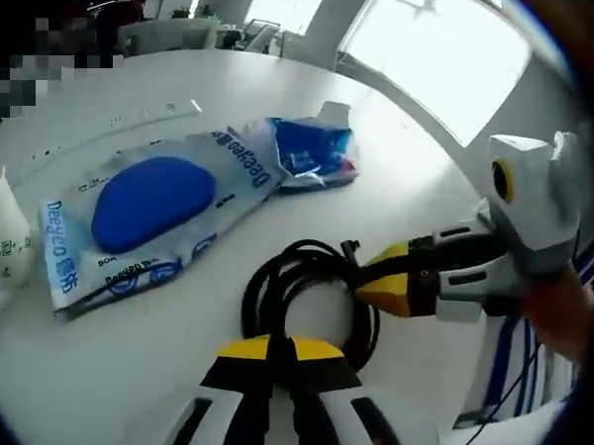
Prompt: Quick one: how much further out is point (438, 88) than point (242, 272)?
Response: 46.5 inches

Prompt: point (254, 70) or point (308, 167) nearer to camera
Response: point (308, 167)

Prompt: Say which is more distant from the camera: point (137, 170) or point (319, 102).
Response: point (319, 102)

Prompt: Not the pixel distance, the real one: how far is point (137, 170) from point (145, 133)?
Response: 3.6 inches

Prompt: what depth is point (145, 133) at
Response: 8.1 inches

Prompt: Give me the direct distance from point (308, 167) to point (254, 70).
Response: 15.7 inches

